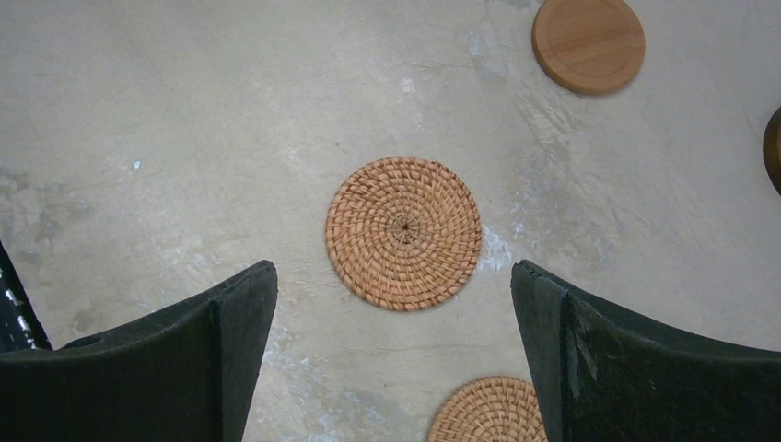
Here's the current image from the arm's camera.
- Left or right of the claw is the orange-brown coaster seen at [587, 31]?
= right
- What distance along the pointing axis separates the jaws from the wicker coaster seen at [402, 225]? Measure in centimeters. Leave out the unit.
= 9.2
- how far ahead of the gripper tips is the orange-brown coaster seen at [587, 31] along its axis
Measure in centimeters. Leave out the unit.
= 22.9
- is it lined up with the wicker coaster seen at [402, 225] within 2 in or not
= No.
